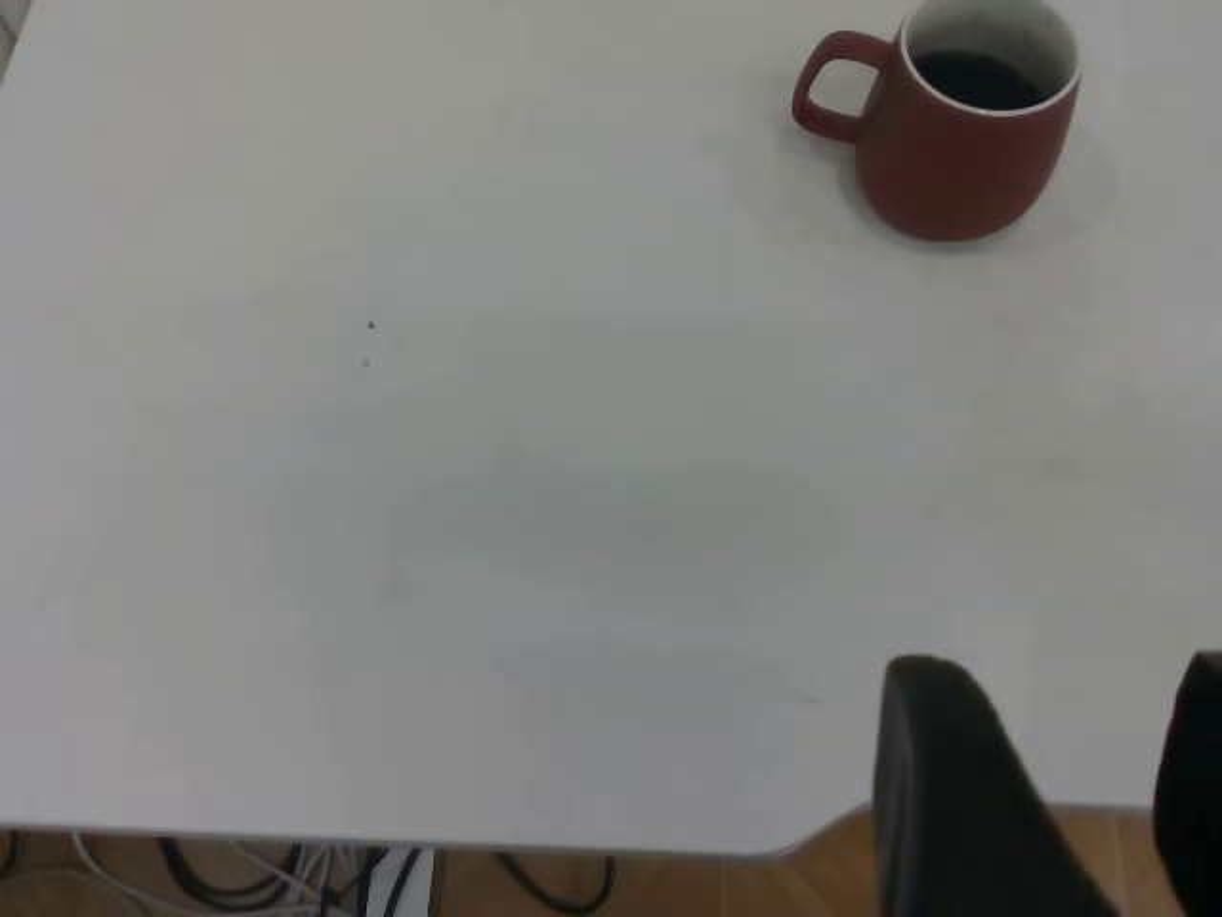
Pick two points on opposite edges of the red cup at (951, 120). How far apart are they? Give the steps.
True size ≈ 13.8 cm
Opposite edges: (795, 120), (1070, 120)
Apparent size = 1070 - 795 = 275 px
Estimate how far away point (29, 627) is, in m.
0.493
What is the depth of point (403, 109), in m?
0.613
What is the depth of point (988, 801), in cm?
9.6
